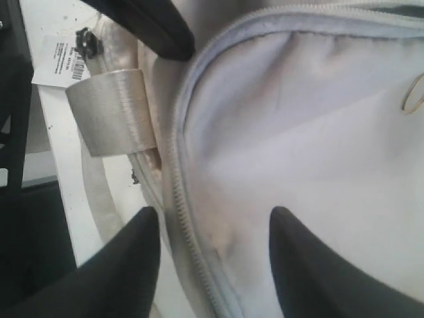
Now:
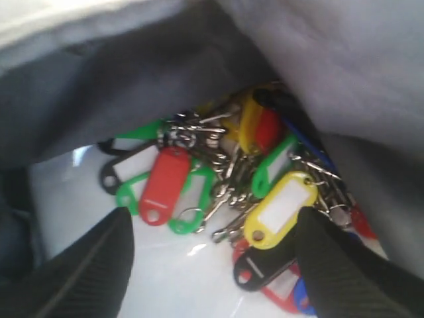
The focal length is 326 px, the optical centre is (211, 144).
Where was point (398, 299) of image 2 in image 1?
on the gripper
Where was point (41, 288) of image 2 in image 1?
on the gripper
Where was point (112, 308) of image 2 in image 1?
on the gripper
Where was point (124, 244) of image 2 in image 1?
on the gripper
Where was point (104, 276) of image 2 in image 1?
on the gripper
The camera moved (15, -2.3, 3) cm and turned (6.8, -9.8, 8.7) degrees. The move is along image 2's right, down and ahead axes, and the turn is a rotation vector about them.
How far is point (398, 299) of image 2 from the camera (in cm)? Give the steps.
In image 1: it moves with the camera, so can't triangulate
Estimated depth ≈ 6.4 cm
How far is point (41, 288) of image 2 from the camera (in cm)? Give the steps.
In image 1: it moves with the camera, so can't triangulate
Estimated depth ≈ 6.9 cm
